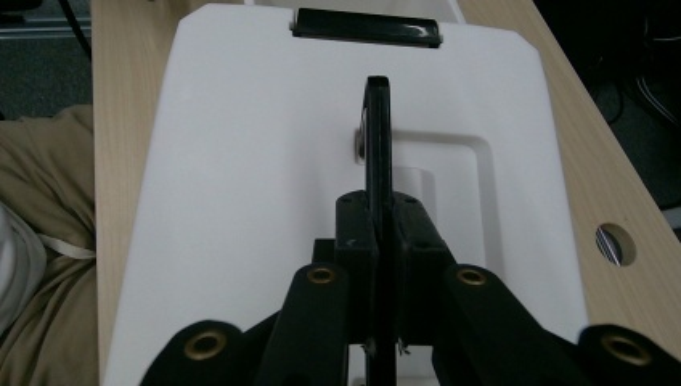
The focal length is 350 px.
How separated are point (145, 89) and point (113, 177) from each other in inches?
4.09

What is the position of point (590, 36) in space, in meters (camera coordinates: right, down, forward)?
(0.876, -0.549, 1.205)

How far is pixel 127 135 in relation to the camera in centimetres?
34.8

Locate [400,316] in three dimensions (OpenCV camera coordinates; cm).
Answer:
(1.4, 2.7, 7.8)

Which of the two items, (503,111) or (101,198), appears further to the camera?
(101,198)

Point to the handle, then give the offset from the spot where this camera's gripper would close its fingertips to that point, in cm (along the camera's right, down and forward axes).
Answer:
(367, 28), offset (0.4, -8.3, 4.5)

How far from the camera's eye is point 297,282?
0.227ft

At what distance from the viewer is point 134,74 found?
0.37 metres

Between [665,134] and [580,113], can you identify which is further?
[665,134]

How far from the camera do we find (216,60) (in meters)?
0.15

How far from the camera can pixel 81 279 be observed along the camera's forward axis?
0.39 meters

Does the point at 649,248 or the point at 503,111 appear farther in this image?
the point at 649,248

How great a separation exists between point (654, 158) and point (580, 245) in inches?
53.06

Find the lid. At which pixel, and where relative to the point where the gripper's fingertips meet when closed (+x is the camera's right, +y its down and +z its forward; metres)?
(241,161), offset (-0.045, -0.020, 0.018)

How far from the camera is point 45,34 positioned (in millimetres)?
1126

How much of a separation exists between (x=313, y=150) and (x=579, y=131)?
0.44m

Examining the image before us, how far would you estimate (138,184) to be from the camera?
13.04 inches

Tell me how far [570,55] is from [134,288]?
1580 mm

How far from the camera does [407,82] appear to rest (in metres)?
0.16
